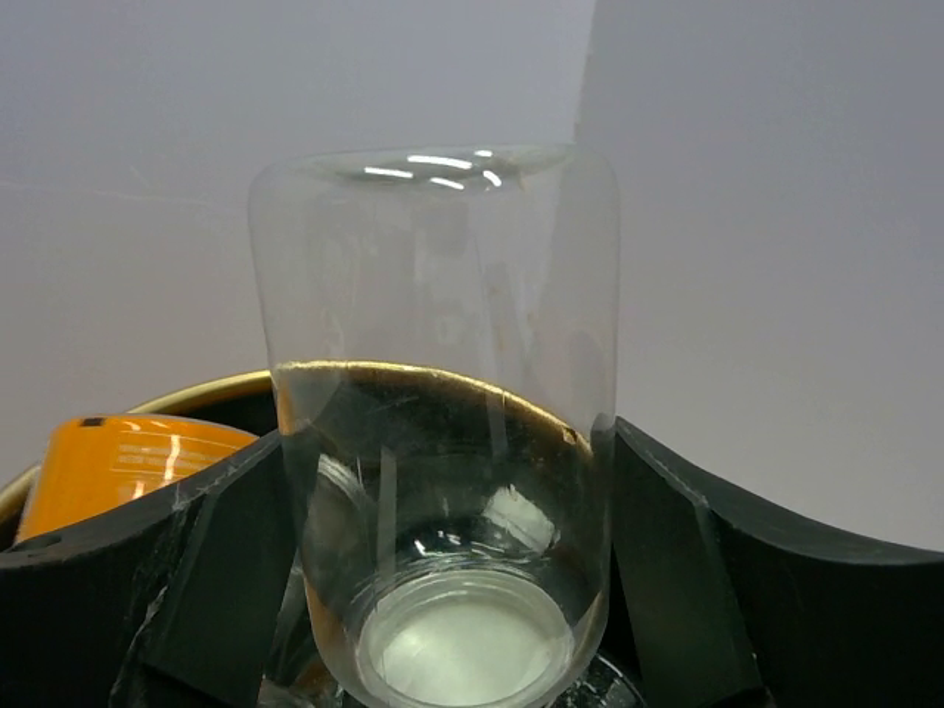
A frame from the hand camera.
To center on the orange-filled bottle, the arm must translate left.
